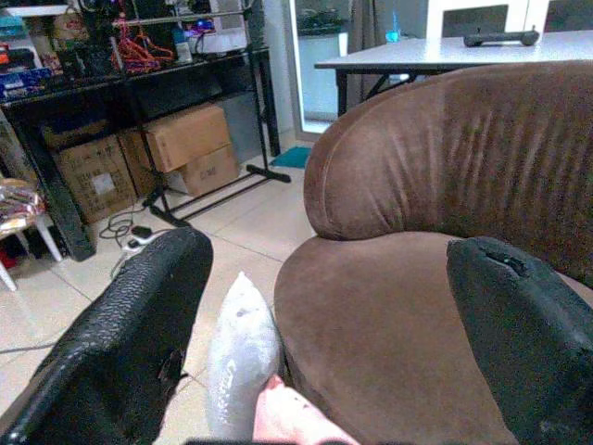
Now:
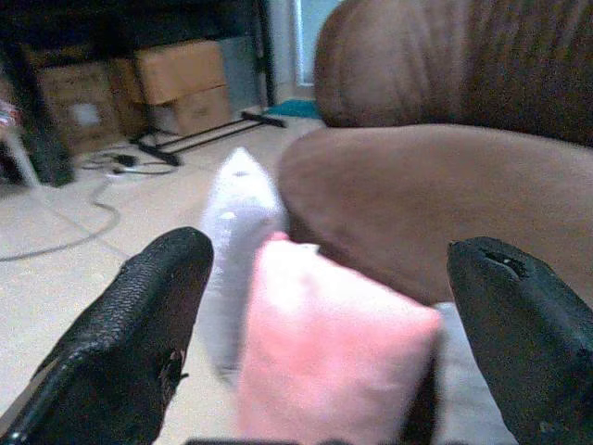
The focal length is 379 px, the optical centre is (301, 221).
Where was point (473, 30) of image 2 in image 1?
[444, 155]
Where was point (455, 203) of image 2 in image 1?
[418, 369]
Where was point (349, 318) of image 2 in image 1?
out of view
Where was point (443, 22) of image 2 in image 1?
[417, 149]
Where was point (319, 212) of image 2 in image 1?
[306, 361]
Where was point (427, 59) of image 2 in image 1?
[405, 179]
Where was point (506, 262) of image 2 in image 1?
on the gripper
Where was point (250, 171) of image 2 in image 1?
[248, 306]
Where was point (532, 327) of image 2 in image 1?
on the gripper
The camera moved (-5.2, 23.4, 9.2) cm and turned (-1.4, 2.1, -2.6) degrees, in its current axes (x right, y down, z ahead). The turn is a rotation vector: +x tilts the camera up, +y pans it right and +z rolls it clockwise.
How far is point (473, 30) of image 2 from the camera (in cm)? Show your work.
In image 1: (444, 155)
Lens distortion: small
Without the rotation = (444, 155) rotated by (1.4, -2.1, 2.6) degrees = (432, 153)
Shift in y = 153 - 30 = 123 px
Pixels from centre = 153 - 221 = -68 px
Depth = (focal length × move down - pixels from centre × move ahead) / shift = (379 × 23.4 - (-68) × 9.2) / 123 = (8868.6 - (-625.6)) / 123 = 9494.2 / 123 = 77.2 cm
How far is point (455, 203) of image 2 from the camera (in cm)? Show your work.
In image 1: (418, 369)
Lens distortion: small
Without the rotation = (418, 369) rotated by (1.4, -2.1, 2.6) degrees = (395, 362)
Shift in y = 362 - 203 = 159 px
Pixels from centre = 362 - 221 = 141 px
Depth = (focal length × move down - pixels from centre × move ahead) / shift = (379 × 23.4 - 141 × 9.2) / 159 = (8868.6 - 1297.2) / 159 = 7571.4 / 159 = 47.6 cm
